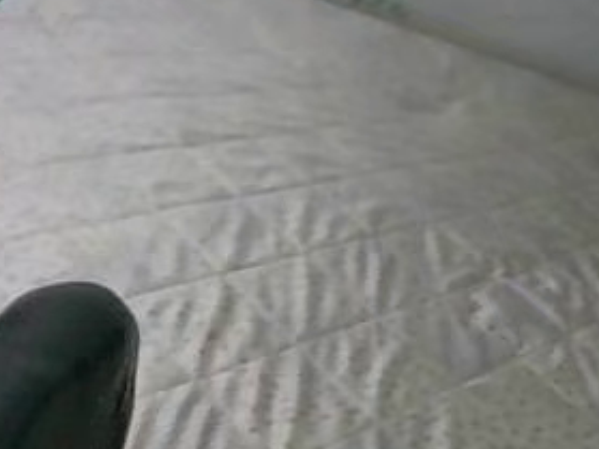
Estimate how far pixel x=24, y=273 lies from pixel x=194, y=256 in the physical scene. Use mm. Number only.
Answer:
146
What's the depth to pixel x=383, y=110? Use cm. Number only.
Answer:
115.1
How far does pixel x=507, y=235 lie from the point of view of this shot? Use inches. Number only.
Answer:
38.6
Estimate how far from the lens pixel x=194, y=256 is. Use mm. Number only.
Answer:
773
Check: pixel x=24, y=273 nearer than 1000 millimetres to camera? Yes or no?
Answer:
yes
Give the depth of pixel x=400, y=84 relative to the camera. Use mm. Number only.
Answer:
1246
